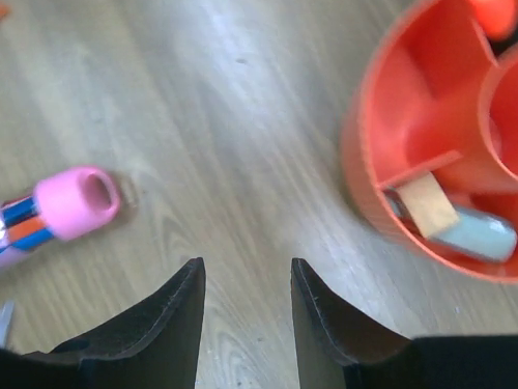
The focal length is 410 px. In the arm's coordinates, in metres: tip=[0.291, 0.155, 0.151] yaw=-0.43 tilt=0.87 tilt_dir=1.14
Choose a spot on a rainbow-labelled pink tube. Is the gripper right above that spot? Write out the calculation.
Rainbow-labelled pink tube: at (76, 201)
Spot straight below the gripper: (256, 241)
Offset right in the picture: about -0.109 m
Offset up in the picture: about 0.028 m
Picture right, in the arm's axes = (cos(yaw), sin(yaw)) = (cos(-0.43), sin(-0.43)) = (0.909, -0.417)
Picture up, in the arm's axes = (-sin(yaw), cos(yaw)) = (0.417, 0.909)
Move = offset right * picture right + offset up * picture up = -0.109 * (0.909, -0.417) + 0.028 * (0.417, 0.909) = (-0.087, 0.071) m
Target = tip + move = (0.291, 0.155) + (-0.087, 0.071) = (0.204, 0.226) m
Distance to move = sqrt((-0.087)^2 + 0.071^2) = 0.112 m
Lined up (within 0.02 m)? 0.112 >= 0.02, so no
